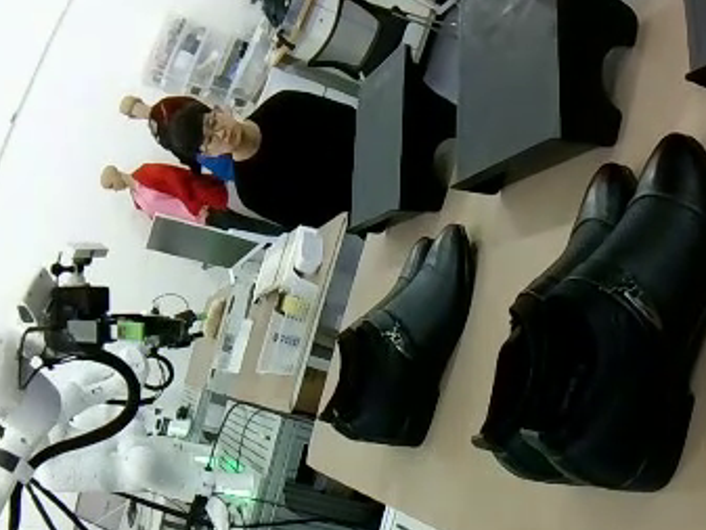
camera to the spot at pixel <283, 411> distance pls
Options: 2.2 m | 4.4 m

2.2 m

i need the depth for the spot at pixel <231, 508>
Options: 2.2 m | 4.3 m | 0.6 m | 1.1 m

2.2 m

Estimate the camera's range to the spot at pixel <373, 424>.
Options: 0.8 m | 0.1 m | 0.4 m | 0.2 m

0.8 m

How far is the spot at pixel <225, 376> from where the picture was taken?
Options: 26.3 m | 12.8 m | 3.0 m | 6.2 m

3.0 m

